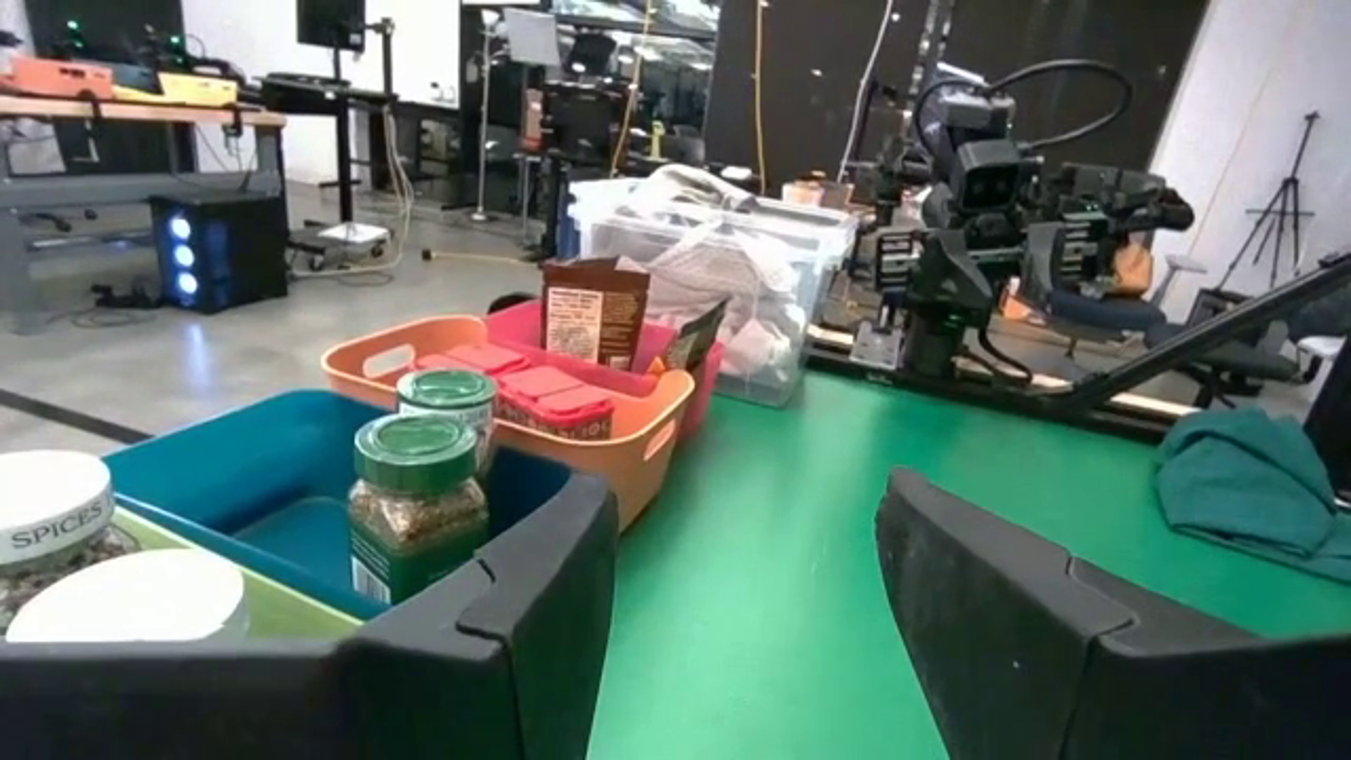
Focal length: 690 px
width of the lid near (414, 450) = 1.7in
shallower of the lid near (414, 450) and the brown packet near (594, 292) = The lid
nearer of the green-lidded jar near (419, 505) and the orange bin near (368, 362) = The green-lidded jar
